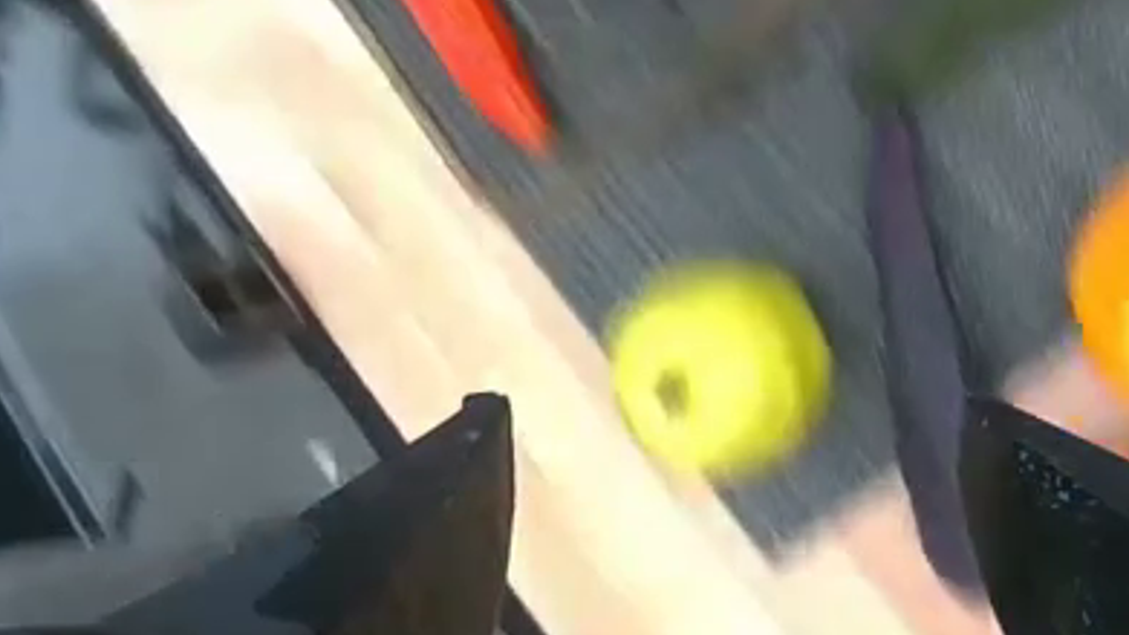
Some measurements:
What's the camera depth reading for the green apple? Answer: It's roughly 0.29 m from the lens.
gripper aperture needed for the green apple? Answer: Around 0.07 m, I'd say.
